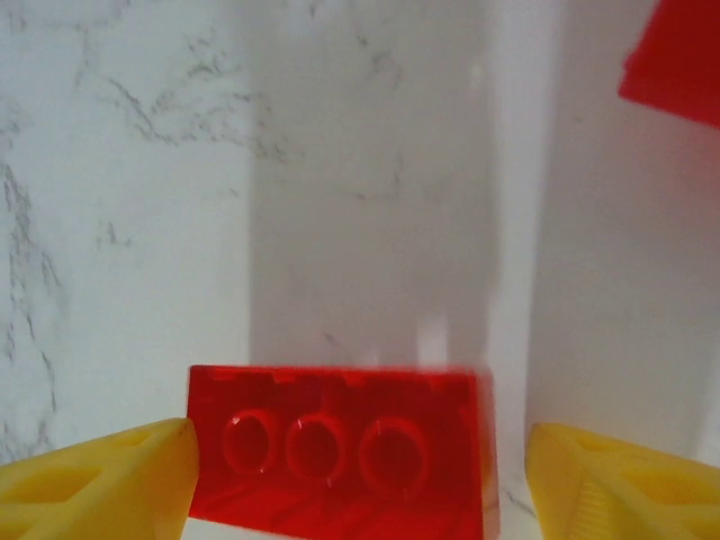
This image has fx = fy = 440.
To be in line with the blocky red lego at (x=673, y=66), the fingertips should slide 49 mm to the right.
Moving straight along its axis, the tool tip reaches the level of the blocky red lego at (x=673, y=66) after 7 mm.
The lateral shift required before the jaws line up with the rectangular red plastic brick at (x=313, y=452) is 10 mm to the left.
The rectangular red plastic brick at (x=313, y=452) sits 89 mm from the camera.
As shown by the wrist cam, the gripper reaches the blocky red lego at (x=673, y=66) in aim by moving up.
